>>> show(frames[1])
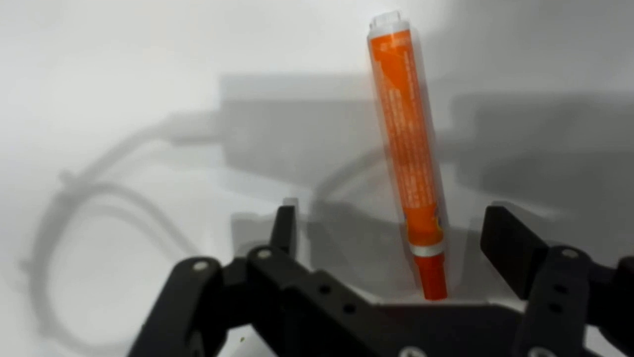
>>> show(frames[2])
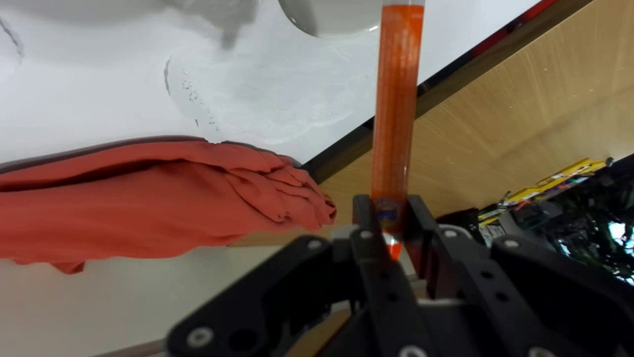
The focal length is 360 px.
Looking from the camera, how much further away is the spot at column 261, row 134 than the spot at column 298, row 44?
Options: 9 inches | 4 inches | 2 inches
4 inches
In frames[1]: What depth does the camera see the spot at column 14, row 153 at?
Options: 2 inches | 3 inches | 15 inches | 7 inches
7 inches
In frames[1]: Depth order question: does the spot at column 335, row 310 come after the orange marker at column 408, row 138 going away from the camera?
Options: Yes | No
No
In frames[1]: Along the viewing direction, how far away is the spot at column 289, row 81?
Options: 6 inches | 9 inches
6 inches
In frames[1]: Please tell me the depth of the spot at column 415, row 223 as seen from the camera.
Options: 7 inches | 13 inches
7 inches
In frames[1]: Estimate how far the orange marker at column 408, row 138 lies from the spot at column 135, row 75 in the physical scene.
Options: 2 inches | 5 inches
5 inches
